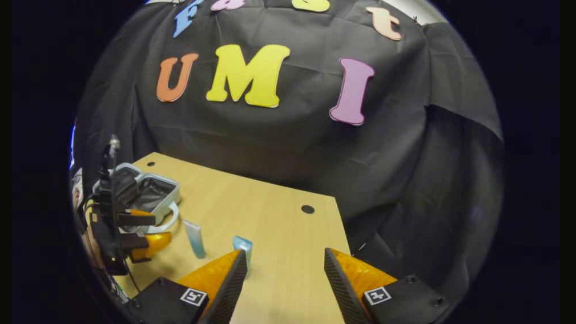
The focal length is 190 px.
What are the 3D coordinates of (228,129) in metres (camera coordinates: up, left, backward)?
(0.170, 0.269, -0.763)

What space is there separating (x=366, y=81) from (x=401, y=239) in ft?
3.114

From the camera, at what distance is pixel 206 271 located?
94mm

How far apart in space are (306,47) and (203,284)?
0.844 metres

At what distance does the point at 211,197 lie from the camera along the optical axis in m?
0.638

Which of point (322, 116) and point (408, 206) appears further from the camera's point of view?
point (408, 206)

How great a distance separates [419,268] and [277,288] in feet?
2.696

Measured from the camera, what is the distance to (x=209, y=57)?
67.2 cm

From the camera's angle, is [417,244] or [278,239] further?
[417,244]

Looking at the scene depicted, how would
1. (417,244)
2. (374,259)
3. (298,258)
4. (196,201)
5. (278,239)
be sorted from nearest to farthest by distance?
(298,258)
(278,239)
(196,201)
(417,244)
(374,259)

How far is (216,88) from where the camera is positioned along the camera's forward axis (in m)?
0.706

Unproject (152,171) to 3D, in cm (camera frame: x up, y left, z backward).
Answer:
(-4.6, 68.2, -70.5)

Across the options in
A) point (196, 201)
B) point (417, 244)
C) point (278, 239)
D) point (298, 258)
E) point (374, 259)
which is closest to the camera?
point (298, 258)

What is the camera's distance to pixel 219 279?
85mm

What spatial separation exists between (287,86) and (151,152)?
1026 millimetres

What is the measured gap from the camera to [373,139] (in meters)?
0.762

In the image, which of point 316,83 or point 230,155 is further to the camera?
point 230,155

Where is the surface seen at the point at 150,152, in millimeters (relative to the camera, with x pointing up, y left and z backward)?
(91, 964, -979)

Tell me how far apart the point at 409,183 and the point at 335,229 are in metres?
0.566

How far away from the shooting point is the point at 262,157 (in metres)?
0.805

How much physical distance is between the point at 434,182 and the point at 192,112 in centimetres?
130.0

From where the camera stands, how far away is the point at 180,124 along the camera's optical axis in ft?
2.725

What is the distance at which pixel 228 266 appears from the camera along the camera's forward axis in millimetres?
107
